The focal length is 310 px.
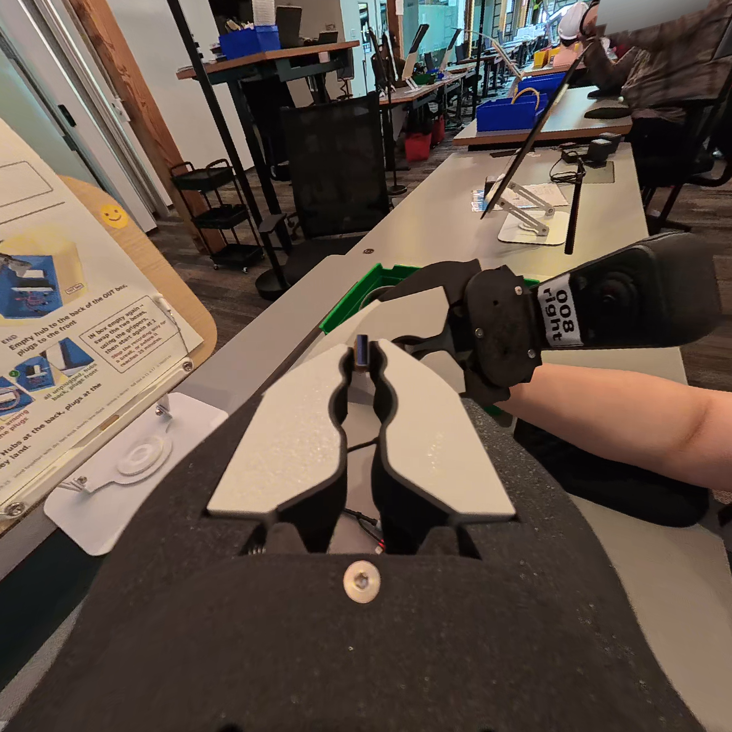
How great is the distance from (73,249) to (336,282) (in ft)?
1.691

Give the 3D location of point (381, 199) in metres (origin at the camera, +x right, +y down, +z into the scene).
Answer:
(0.074, -0.819, 1.514)

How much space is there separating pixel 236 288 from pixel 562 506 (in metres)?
2.584

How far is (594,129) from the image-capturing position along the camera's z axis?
1.337 meters

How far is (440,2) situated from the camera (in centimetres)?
498.0

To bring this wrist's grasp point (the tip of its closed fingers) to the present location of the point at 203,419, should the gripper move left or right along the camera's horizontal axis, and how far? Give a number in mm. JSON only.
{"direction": "left", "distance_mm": 261}

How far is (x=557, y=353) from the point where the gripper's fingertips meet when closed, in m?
0.475

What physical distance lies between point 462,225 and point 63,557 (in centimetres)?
112.6

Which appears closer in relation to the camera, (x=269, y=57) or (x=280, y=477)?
(x=280, y=477)

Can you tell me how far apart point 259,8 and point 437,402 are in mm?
2539

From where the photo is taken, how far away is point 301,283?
789mm

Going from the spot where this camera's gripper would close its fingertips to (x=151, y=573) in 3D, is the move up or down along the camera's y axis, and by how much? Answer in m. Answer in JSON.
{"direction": "down", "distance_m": 0.044}

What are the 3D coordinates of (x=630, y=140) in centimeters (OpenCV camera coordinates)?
(131.3, -111.6, 152.3)

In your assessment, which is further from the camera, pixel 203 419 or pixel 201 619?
pixel 203 419

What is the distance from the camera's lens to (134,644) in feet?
0.139

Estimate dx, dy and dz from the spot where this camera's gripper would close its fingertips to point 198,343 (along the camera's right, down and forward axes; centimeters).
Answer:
(-22.0, -2.1, 26.1)

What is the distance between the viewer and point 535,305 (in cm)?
19.4

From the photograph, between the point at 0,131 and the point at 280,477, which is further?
the point at 0,131

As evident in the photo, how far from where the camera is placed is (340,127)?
1382 mm

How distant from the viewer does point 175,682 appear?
1.55 inches

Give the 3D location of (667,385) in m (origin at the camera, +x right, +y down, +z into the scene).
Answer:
(0.306, 0.020, 0.312)

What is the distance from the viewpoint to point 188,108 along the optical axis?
13.704 feet

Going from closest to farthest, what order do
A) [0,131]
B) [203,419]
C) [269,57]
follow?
[0,131], [203,419], [269,57]

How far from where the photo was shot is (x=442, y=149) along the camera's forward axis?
14.390 ft

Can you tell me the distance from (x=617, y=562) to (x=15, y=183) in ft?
2.213

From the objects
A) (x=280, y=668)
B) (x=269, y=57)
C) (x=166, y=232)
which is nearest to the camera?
(x=280, y=668)

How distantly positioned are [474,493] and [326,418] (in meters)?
0.042
